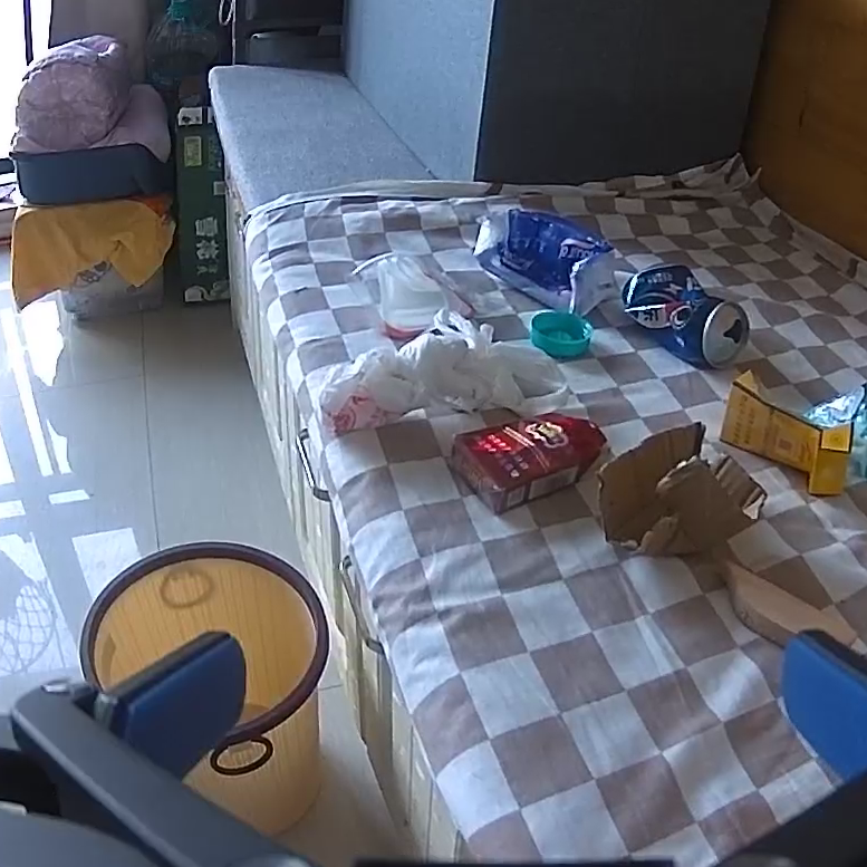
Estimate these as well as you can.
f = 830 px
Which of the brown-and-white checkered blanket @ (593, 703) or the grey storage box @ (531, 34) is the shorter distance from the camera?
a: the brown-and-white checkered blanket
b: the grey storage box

a: the brown-and-white checkered blanket

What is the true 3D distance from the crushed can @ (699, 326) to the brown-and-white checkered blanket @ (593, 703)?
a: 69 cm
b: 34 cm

b: 34 cm

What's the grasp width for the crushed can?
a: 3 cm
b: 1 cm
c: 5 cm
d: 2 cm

c: 5 cm

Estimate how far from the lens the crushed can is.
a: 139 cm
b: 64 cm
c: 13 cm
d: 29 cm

b: 64 cm

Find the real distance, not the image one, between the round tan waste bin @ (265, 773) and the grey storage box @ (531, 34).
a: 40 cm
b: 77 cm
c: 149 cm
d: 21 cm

b: 77 cm

